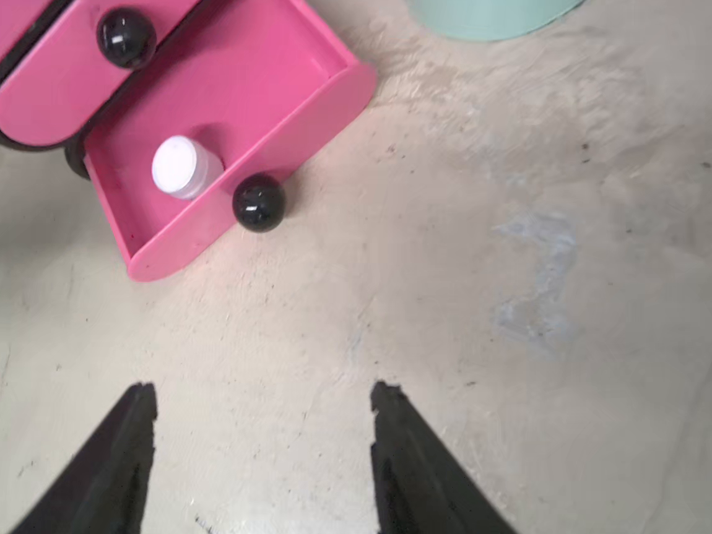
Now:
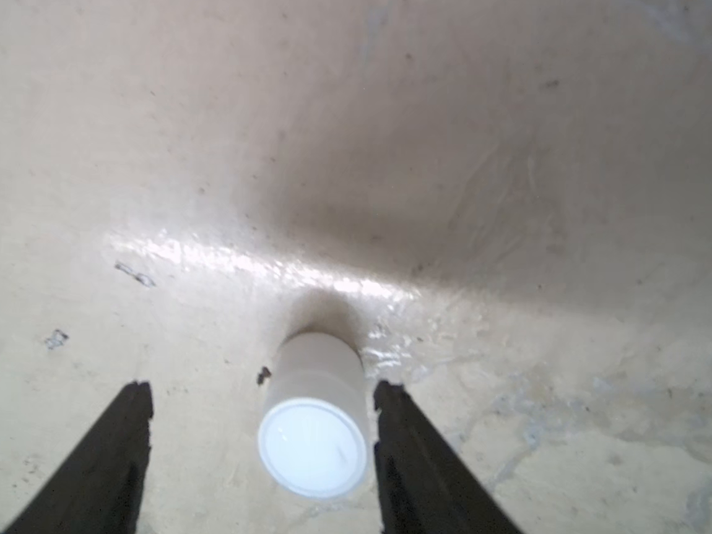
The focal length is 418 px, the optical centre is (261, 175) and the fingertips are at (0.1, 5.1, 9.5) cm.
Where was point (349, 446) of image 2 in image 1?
out of view
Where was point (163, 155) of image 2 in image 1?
[232, 428]
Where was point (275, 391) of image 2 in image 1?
out of view
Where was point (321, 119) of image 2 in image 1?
[328, 405]
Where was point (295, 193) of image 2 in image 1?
[315, 461]
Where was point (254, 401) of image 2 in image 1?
out of view
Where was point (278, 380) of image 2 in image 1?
out of view
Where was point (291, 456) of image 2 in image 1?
out of view
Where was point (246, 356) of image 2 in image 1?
out of view
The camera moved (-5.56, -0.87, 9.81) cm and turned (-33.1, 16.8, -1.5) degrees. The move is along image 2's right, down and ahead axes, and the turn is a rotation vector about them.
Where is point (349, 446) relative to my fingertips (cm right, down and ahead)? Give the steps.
In image 1: out of view, so can't triangulate
Estimated depth ~ 12.2 cm
Right of the camera ~ 2.6 cm
Down from the camera ~ 7.4 cm
From the fingertips = (right, down, depth) - fingertips = (2.6, 7.4, 12.2) - (0.1, 5.1, 9.5) = (2.5, 2.3, 2.7) cm
Between the fingers? no
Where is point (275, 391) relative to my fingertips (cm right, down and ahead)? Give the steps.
In image 1: out of view, so can't triangulate
Estimated depth ~ 13.3 cm
Right of the camera ~ 0.4 cm
Down from the camera ~ 6.4 cm
From the fingertips = (right, down, depth) - fingertips = (0.4, 6.4, 13.3) - (0.1, 5.1, 9.5) = (0.3, 1.3, 3.8) cm
Between the fingers? no
